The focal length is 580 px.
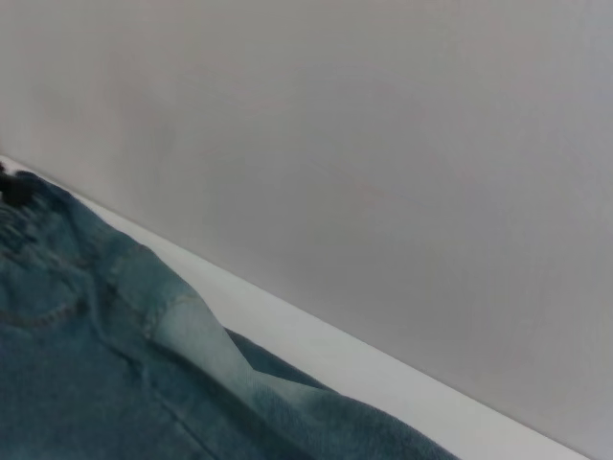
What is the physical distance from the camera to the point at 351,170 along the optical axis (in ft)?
1.46

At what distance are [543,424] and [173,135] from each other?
0.41m

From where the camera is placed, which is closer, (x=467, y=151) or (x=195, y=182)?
(x=467, y=151)

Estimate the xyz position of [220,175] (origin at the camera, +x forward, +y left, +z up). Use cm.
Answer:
(55.0, 8.7, 5.3)

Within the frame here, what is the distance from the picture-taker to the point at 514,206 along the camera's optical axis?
1.219ft

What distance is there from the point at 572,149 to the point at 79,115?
21.40 inches

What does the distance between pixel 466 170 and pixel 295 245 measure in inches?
7.29

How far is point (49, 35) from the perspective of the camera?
654mm

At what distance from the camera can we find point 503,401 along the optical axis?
0.43m

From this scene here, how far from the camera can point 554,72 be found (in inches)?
12.96

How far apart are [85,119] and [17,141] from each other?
0.649 feet

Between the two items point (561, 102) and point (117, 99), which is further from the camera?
point (117, 99)

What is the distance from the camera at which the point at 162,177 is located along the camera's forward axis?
61.3 centimetres

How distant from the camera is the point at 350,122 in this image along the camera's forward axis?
1.414 feet

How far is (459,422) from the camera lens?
16.89 inches

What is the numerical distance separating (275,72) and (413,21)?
0.13 metres

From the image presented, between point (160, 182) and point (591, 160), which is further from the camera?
point (160, 182)

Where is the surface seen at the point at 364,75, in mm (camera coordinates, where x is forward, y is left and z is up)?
(409, -36, 110)

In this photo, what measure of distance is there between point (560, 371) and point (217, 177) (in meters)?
0.34

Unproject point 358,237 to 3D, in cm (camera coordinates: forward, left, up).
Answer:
(46.5, -3.7, -0.5)

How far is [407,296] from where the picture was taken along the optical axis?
1.492ft
